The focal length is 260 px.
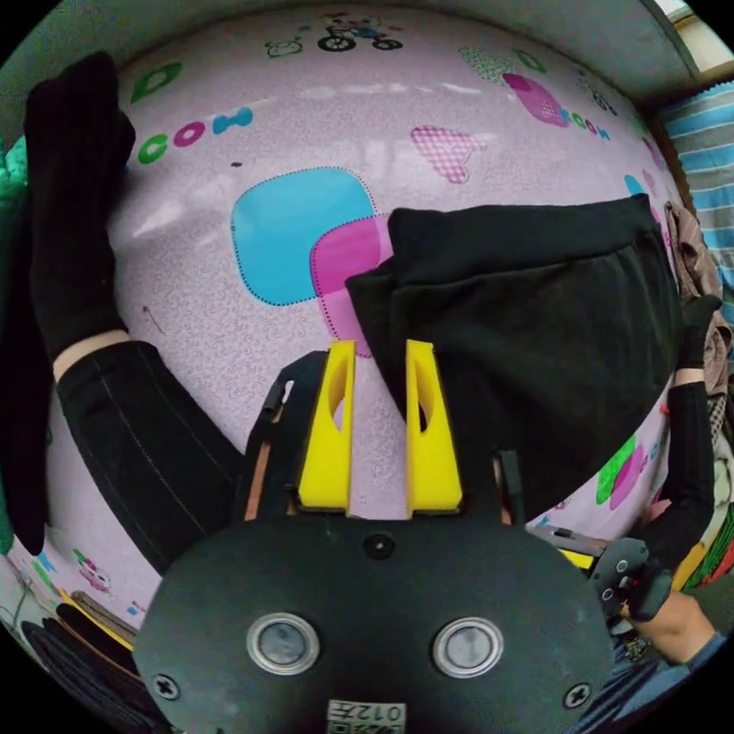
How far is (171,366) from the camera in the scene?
8.53 inches

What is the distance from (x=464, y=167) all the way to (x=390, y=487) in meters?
0.374

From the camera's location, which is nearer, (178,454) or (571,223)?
(178,454)

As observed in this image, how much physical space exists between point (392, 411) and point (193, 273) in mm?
240

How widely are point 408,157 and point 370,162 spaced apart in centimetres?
4.5

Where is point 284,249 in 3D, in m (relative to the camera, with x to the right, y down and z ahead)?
(-0.078, -0.109, 0.222)

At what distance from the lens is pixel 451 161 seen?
235 mm

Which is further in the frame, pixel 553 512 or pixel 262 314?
pixel 553 512

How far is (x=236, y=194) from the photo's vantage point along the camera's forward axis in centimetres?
20.7

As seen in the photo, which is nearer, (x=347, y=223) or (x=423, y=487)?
(x=423, y=487)

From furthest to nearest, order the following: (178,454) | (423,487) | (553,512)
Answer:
(553,512) → (178,454) → (423,487)

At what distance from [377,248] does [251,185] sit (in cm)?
14.7

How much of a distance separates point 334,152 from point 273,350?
21.6 cm

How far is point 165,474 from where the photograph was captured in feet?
0.476

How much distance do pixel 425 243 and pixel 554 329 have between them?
15.3cm

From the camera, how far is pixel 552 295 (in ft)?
0.687

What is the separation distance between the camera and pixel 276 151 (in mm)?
207

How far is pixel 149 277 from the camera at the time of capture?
203mm

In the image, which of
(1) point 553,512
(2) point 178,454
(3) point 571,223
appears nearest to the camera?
(2) point 178,454

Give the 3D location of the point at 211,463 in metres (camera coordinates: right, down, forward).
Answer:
(-0.123, 0.079, 0.180)

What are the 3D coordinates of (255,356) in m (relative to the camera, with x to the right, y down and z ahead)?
(-0.104, -0.009, 0.229)

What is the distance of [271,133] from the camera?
20.2 centimetres

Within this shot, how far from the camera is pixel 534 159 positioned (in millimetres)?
250
